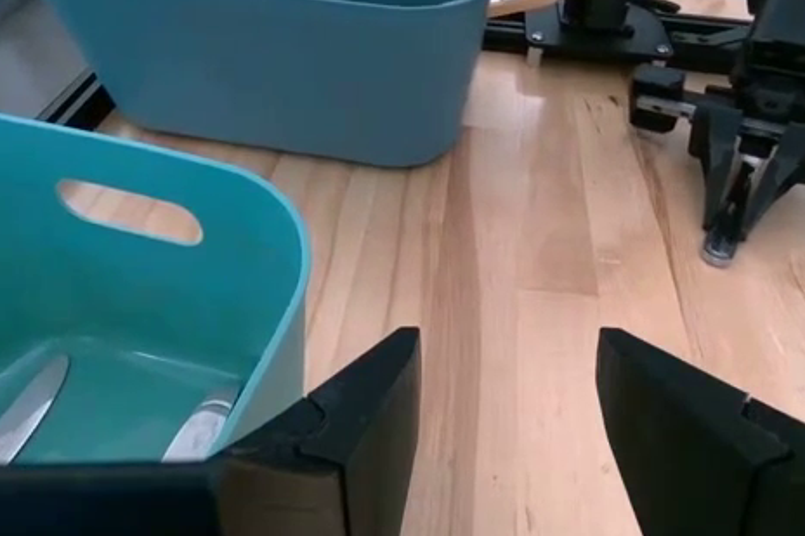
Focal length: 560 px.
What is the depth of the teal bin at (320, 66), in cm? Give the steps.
Physical size: about 23.1 cm
Opposite edges: (85, 54), (476, 54)
Size in the image = 476 - 85 = 391 px
Depth = focal length * physical size / size in the image = 560 * 23.1 / 391 = 33.1 cm
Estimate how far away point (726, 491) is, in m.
0.06
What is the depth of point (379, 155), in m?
0.36
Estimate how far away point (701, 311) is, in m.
0.31
